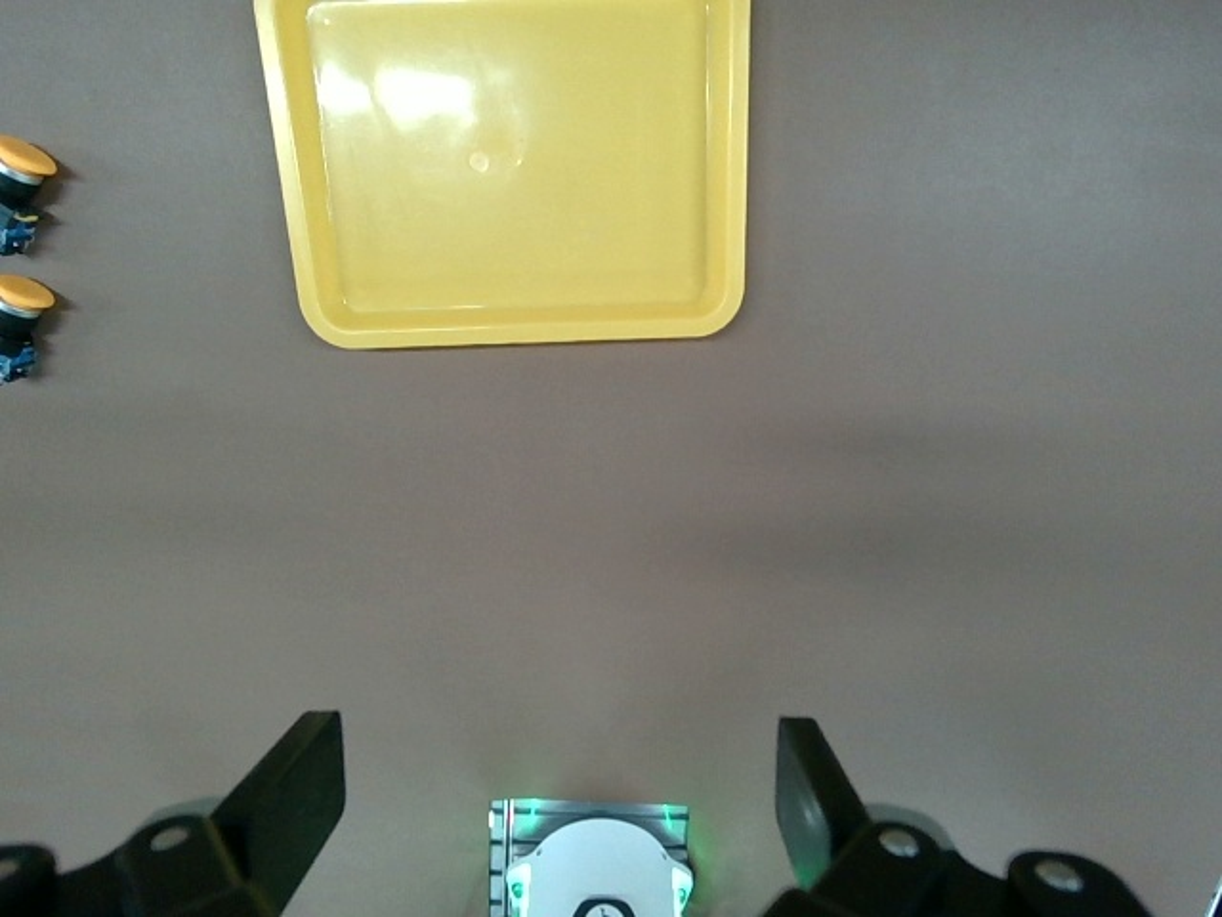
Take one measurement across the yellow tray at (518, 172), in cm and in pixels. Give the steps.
True size ≈ 33.4 cm
Opposite edges: (281, 174), (747, 174)
Size in pixels = 747 - 281 = 466 px
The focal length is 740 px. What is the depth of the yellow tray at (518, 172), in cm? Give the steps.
Distance from the camera = focal length * true size / size in pixels = 740 * 33.4 / 466 = 53.0 cm
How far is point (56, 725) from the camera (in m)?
0.69
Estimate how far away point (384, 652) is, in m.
0.67
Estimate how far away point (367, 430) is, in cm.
60.8
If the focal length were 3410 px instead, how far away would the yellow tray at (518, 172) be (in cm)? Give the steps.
Distance from the camera = focal length * true size / size in pixels = 3410 * 33.4 / 466 = 244.4 cm
